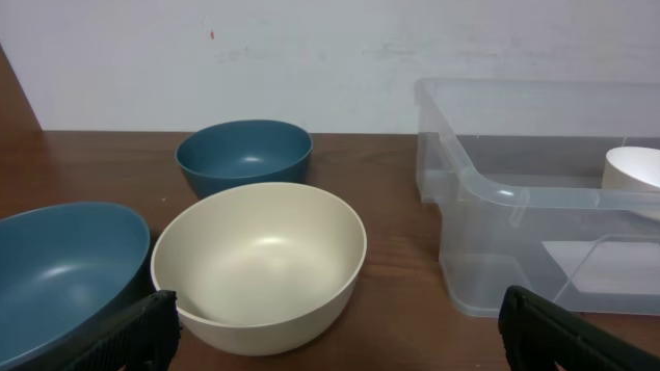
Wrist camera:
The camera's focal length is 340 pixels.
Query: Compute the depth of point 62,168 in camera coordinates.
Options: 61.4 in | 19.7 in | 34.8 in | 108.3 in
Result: 19.7 in
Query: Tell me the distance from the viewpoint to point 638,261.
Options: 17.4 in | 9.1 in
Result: 9.1 in
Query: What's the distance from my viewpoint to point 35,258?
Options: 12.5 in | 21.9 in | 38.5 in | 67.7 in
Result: 12.5 in
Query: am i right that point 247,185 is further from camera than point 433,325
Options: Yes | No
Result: Yes
